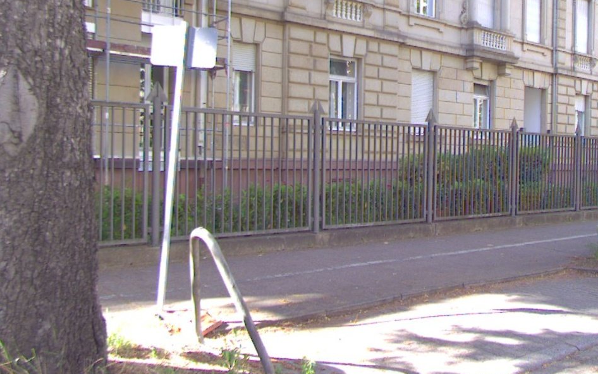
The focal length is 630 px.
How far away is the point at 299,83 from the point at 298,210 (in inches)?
267

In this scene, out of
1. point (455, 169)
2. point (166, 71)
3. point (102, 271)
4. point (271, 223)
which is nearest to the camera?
point (102, 271)

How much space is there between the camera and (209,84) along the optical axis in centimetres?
1519

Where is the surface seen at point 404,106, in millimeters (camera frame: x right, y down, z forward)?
(3218, -2350, 18785)

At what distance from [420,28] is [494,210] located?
833cm

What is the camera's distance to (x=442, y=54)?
19.6 meters

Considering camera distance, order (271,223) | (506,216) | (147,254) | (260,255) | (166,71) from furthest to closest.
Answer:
1. (166,71)
2. (506,216)
3. (271,223)
4. (260,255)
5. (147,254)

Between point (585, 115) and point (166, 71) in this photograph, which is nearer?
point (166, 71)

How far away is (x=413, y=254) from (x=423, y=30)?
1190 centimetres

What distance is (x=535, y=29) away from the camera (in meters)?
22.6

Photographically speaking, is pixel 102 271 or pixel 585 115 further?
pixel 585 115

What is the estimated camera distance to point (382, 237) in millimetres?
10475

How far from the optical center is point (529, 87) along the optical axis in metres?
24.0

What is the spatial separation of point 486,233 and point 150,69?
8.61m

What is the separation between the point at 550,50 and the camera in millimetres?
23016

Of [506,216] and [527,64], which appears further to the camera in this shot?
[527,64]

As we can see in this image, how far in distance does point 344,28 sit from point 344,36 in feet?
0.75

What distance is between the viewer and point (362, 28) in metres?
17.3

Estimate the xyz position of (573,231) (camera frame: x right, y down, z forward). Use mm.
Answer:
(5356, 859, 11751)

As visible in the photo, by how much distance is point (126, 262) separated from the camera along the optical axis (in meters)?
8.09

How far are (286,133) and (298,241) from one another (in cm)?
712

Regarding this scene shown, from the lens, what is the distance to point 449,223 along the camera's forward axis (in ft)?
37.4

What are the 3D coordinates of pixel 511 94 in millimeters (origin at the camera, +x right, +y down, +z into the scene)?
(7644, -3180, 21701)
